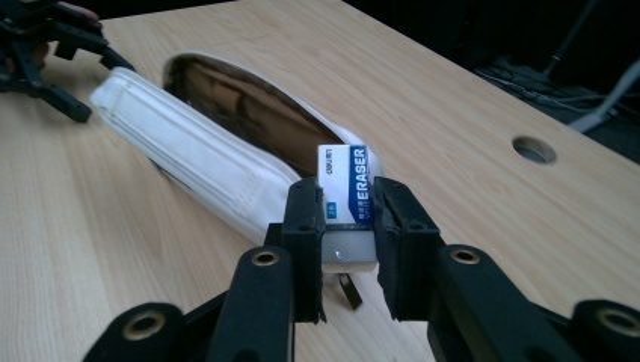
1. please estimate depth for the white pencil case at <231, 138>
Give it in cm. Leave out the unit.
18.5
